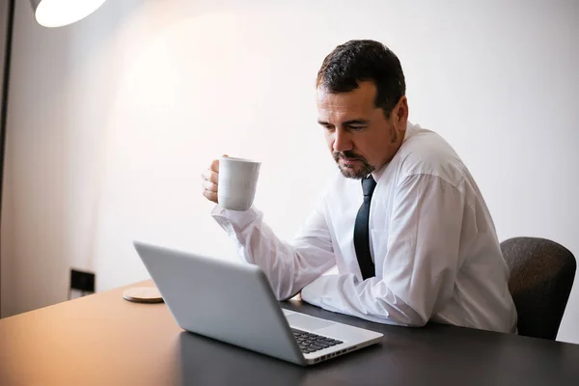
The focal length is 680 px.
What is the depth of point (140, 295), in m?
1.460
